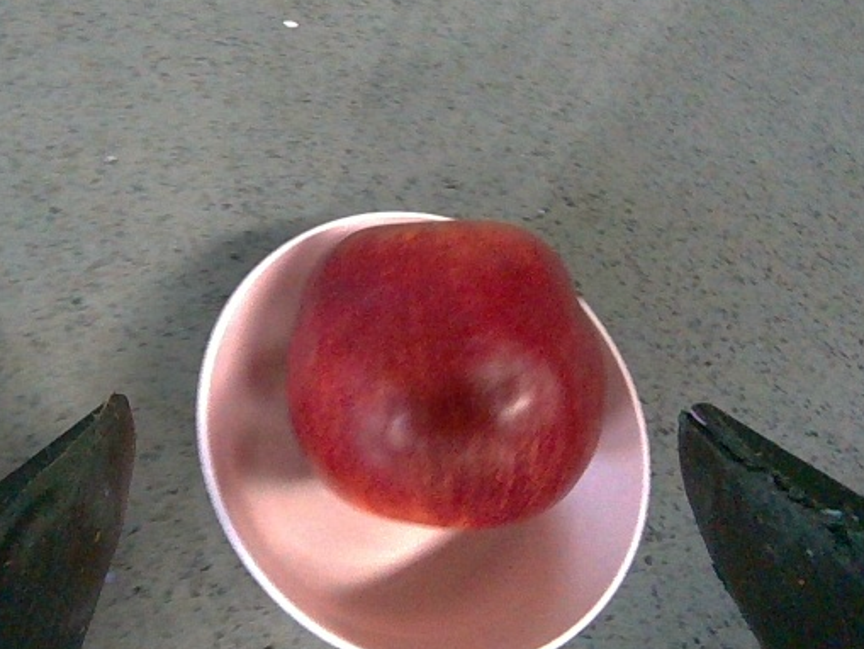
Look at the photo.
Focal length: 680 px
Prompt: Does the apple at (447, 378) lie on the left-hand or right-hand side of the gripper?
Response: Looks like right.

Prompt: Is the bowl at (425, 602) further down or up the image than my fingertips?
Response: The bowl at (425, 602) is further down in the image.

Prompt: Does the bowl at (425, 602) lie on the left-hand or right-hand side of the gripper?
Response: Looks like right.

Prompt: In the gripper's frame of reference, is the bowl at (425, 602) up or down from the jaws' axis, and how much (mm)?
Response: It's 91 mm down in the gripper's frame.

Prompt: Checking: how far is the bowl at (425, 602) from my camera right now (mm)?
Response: Maybe 176 mm.

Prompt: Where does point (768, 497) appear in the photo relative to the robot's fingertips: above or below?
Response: Point (768, 497) appears below the robot's fingertips in the photo.

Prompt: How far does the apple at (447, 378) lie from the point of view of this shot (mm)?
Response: 140 mm.

